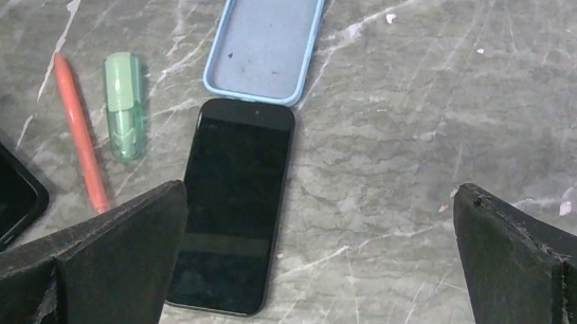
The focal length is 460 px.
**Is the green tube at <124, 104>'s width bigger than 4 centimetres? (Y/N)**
N

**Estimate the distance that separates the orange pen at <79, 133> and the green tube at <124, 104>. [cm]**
3.8

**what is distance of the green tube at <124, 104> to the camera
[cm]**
33.7

